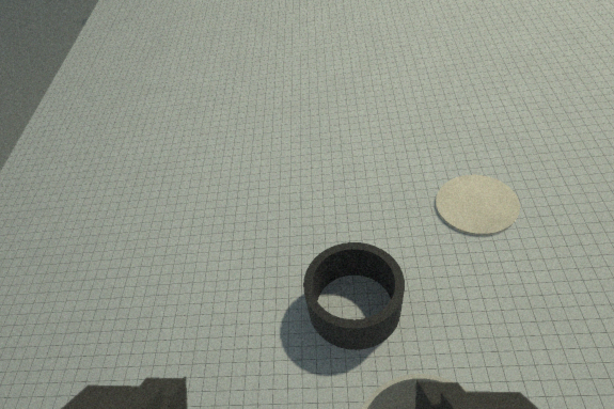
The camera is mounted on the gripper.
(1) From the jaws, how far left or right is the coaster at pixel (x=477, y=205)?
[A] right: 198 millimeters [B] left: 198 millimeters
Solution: [A]
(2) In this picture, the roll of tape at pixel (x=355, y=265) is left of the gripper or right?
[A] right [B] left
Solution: [A]
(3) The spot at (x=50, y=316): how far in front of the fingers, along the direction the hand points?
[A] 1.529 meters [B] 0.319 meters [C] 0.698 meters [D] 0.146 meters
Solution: [B]
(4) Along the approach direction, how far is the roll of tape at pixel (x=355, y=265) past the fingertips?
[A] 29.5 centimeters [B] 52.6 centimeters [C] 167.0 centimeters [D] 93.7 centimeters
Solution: [A]
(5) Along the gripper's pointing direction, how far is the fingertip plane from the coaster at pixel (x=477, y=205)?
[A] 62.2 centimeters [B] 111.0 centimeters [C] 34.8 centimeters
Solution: [C]
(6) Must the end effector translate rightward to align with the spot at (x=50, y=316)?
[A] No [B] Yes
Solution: [A]
